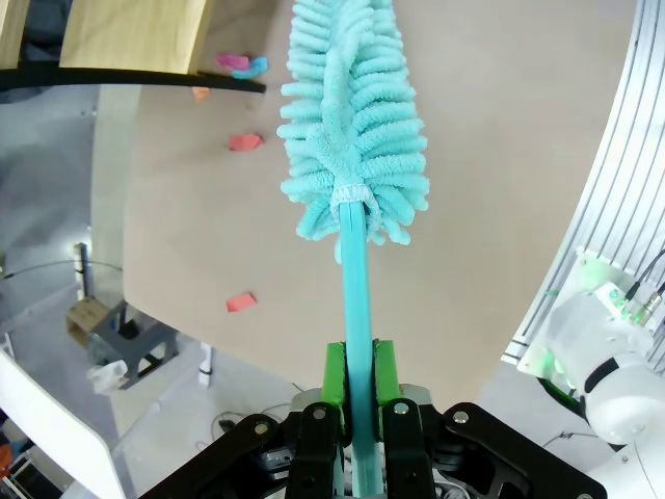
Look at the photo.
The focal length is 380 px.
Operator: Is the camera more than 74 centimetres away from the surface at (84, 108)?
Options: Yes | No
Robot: Yes
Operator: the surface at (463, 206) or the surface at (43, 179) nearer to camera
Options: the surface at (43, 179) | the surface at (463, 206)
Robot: the surface at (463, 206)
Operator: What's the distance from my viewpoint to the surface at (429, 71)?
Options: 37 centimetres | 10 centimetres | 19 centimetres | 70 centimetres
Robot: 37 centimetres
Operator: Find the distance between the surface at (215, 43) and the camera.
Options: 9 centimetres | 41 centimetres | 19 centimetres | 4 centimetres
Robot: 41 centimetres
